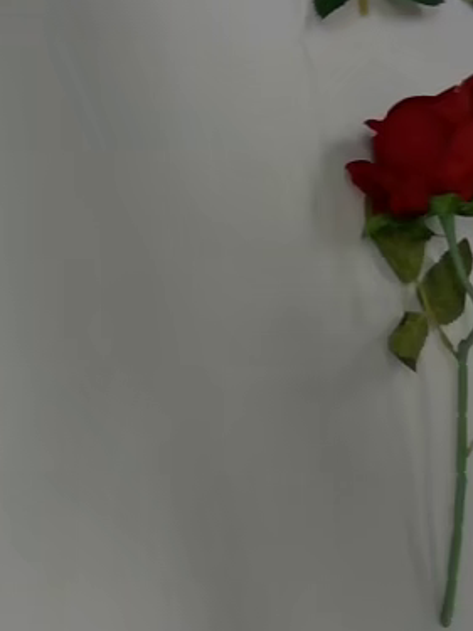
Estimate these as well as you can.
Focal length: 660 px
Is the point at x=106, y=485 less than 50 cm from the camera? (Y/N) Y
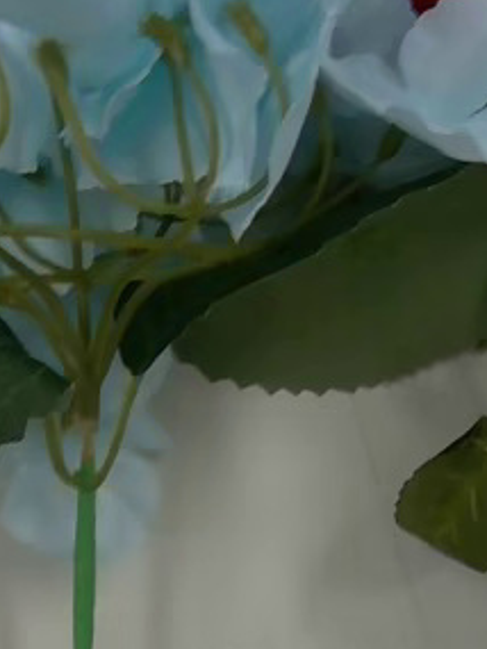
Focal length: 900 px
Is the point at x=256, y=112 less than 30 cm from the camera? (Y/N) Y
